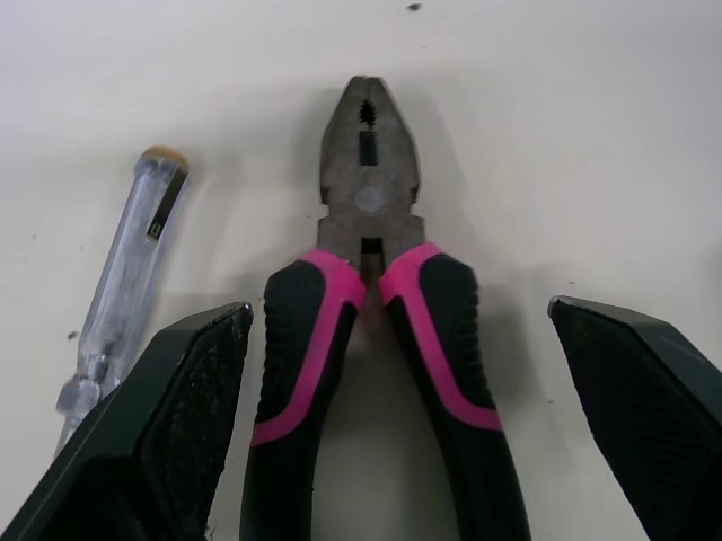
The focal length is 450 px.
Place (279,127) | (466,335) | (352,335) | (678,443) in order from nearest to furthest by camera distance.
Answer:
(678,443) < (466,335) < (352,335) < (279,127)

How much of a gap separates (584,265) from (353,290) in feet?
0.22

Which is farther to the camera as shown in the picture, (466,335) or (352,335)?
(352,335)

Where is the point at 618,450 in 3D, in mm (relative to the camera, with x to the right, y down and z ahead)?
(44, 31, 77)

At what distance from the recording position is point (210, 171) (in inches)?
5.06

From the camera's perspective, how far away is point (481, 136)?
0.14 meters

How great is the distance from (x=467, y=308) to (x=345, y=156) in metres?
0.05

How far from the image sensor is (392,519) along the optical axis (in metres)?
0.09

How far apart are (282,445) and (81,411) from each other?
50mm

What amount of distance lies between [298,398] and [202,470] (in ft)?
0.07

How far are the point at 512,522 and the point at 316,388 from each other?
0.04m

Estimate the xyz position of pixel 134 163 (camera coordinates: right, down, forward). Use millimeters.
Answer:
(-69, -32, 128)

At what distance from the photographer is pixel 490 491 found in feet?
0.27

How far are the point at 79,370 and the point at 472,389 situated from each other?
0.288 feet

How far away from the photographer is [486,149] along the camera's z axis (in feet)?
0.45

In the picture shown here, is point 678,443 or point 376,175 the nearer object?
point 678,443

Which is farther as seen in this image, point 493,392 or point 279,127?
point 279,127

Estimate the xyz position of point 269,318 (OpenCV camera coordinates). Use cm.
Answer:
(-2.1, 1.0, 9.3)

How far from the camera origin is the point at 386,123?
11.9 centimetres

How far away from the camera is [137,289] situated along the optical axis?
0.364 ft

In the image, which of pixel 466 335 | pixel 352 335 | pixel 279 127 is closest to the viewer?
pixel 466 335

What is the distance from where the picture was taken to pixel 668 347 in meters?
0.07

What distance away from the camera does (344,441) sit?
0.332 feet
